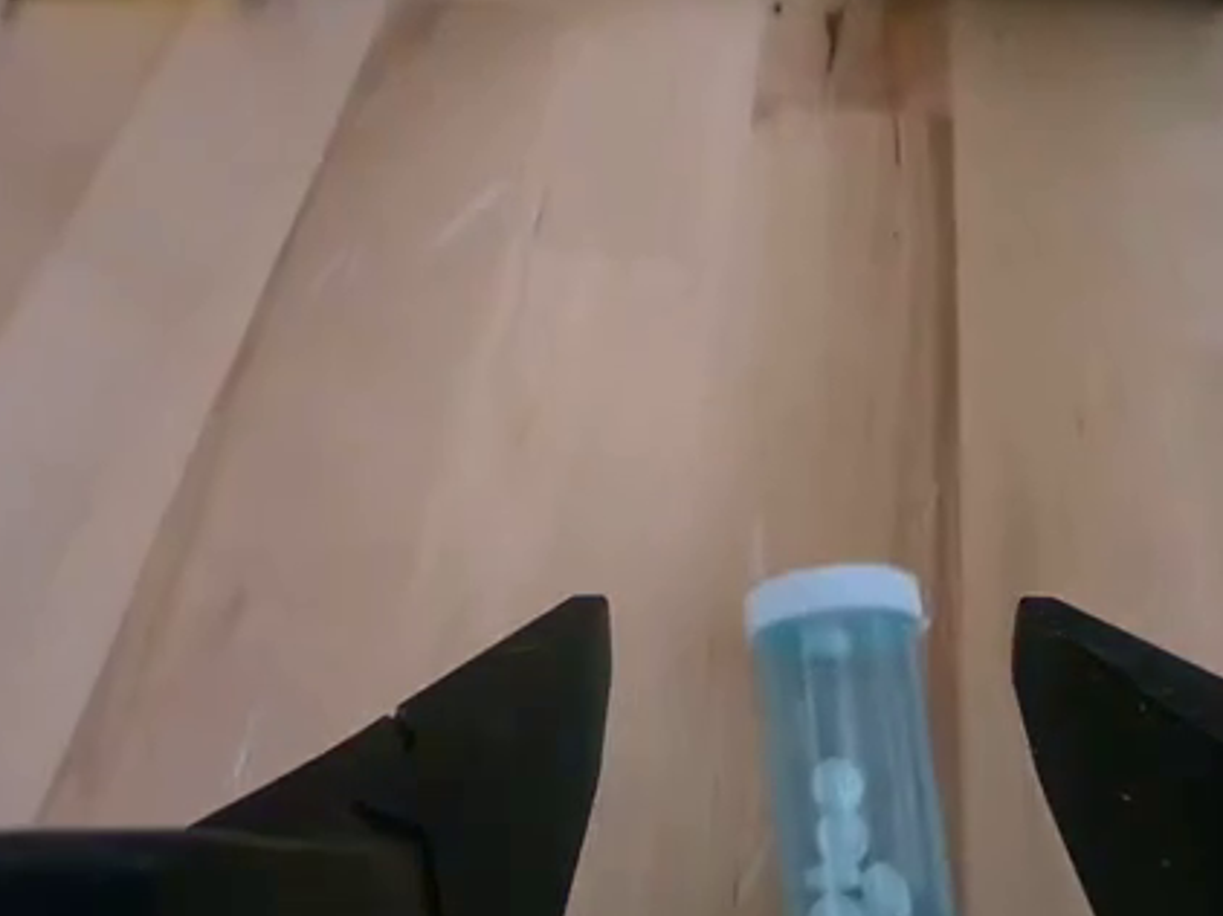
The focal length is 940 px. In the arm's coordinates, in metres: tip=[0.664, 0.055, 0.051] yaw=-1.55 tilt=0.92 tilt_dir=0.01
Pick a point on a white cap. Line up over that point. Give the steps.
White cap: pixel (862, 584)
Spot straight below the gripper: (805, 711)
Gap right in the picture ≈ 0.007 m
Gap up in the picture ≈ 0.015 m
Picture right, in the arm's axes = (cos(yaw), sin(yaw)) = (cos(-1.55), sin(-1.55)) = (0.021, -1.000)
Picture up, in the arm's axes = (-sin(yaw), cos(yaw)) = (1.000, 0.021)
Move = gap right × picture right + gap up × picture up = 0.007 × (0.021, -1.000) + 0.015 × (1.000, 0.021) = (0.015, -0.007) m
Goal = tip + move = (0.664, 0.055) + (0.015, -0.007) = (0.679, 0.048) m
Distance to move = √(0.015² + (-0.007)²) = 0.017 m
Already lined up (within 0.02 m)? 0.017 < 0.02, so yes
